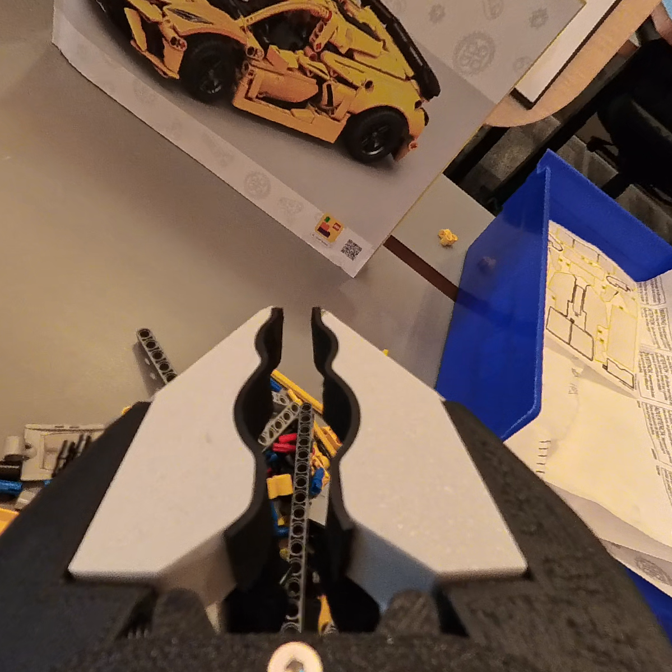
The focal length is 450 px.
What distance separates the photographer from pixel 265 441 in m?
0.216

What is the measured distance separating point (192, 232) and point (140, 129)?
0.092 m

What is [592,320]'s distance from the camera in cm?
35.7

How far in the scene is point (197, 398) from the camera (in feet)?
0.306

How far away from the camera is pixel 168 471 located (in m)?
0.076

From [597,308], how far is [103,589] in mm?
389

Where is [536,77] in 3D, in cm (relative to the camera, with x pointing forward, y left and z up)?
(28.0, -11.3, 14.8)

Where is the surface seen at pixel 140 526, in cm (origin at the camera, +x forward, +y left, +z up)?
(6.6, 3.1, -3.0)

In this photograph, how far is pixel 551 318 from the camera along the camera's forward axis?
33.5 cm

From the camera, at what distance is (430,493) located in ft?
0.246

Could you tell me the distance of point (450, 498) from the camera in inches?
2.93

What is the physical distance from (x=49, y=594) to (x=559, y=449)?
0.870 feet

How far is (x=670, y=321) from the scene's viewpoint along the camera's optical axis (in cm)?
39.0

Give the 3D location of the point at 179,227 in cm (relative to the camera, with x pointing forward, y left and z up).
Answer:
(28.6, 10.2, 6.8)

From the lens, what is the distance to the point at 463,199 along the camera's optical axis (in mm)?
504
